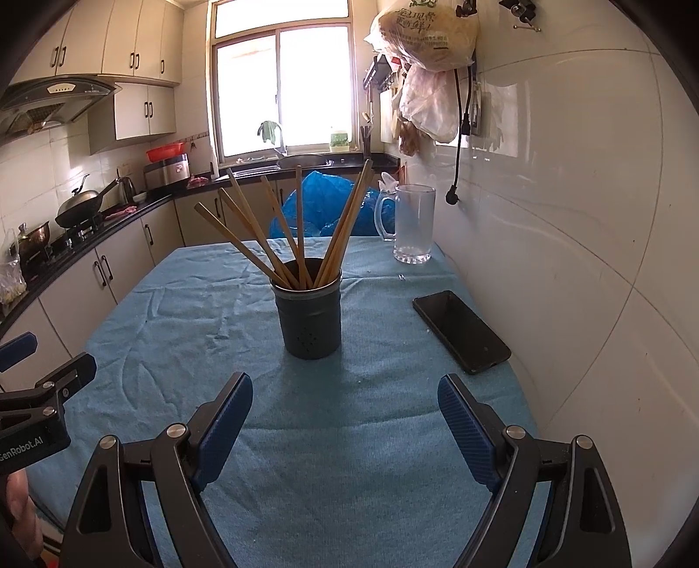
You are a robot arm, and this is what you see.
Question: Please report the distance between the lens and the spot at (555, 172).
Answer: 0.282 m

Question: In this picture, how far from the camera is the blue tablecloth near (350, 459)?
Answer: 0.214 m

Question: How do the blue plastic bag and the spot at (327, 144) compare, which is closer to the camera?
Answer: the blue plastic bag

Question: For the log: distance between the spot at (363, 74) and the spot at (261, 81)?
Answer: 0.797 m

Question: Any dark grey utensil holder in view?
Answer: yep

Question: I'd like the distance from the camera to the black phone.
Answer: 0.341 m

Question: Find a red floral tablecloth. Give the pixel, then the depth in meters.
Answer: not in the image

